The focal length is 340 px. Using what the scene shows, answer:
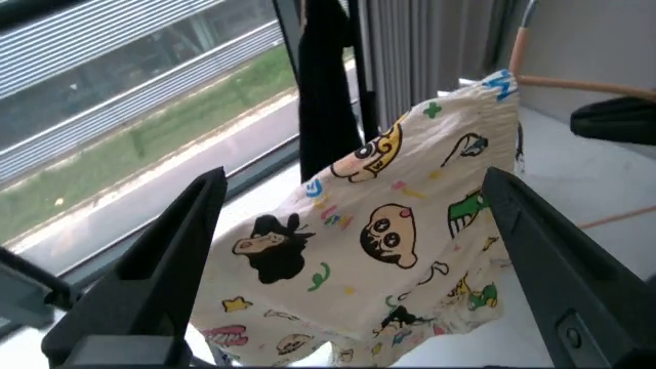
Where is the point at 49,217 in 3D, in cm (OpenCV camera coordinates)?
(-113.5, 12.4, 136.4)

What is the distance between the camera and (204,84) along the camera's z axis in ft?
4.634

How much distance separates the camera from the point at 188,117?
1.455 m

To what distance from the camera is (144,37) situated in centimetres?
117.7

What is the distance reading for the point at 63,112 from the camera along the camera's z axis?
116.9 centimetres

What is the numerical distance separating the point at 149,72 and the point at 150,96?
10.0 centimetres

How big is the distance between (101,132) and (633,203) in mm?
2089

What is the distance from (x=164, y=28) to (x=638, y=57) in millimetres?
1814

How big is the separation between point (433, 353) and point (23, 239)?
1636 millimetres

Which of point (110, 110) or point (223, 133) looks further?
point (223, 133)

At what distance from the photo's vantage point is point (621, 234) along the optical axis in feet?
4.047

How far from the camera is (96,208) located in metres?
1.459

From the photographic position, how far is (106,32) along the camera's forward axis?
1.103 metres

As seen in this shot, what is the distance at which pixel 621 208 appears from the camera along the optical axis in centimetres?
129.9

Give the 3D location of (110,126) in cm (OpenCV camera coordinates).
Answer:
(-83.8, -23.8, 129.1)

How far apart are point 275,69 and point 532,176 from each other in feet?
4.114

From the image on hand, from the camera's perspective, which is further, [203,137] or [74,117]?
[203,137]

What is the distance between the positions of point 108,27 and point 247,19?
500mm

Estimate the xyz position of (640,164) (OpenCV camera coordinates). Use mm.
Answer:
(1327, -99, 1405)

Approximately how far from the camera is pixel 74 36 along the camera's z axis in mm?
1064
